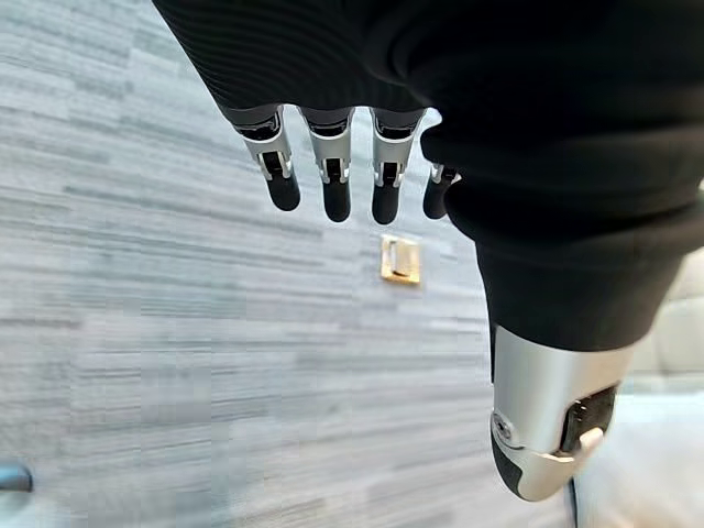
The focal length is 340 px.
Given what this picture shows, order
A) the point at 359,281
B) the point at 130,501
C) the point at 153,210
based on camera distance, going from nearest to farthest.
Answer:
1. the point at 130,501
2. the point at 153,210
3. the point at 359,281

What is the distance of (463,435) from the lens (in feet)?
2.835

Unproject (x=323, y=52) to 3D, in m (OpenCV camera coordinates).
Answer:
(-0.007, -0.046, 0.068)

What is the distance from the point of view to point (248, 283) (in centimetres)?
65.3

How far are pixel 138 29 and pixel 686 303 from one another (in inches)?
56.96

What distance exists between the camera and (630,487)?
0.875 m

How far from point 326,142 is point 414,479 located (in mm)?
796

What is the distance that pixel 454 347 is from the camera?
0.913 metres

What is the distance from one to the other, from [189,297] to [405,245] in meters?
0.521

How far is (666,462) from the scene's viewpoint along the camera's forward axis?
840 mm

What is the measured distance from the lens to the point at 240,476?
57.6 cm

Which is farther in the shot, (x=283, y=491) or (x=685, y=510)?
(x=685, y=510)

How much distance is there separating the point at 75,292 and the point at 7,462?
0.232 m

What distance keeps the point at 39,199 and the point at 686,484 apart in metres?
1.430

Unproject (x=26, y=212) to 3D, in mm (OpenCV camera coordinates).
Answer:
(-494, -107, 507)

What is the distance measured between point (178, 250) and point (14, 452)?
1.140ft

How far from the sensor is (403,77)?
0.201 feet

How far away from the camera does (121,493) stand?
490 mm

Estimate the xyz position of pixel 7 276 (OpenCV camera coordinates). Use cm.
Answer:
(-49.5, -1.2, 47.8)

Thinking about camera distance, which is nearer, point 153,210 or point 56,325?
point 56,325

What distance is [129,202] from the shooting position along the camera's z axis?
580 millimetres

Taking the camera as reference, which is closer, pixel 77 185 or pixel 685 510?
pixel 77 185

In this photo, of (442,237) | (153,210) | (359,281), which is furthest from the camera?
(442,237)
